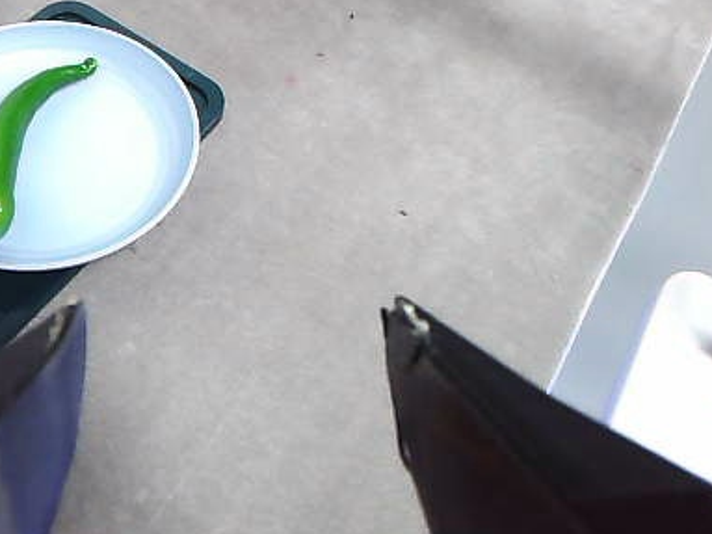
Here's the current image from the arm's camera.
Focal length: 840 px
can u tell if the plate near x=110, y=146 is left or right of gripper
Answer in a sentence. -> To bring the tool in line with the plate, nudge it left.
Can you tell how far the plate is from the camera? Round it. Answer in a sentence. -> The depth of the plate is 57 cm.
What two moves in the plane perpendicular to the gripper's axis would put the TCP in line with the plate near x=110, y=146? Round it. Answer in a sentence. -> The sideways and vertical offset from the gripper's axis to the plate near x=110, y=146 is 9 cm to the left and 12 cm down.
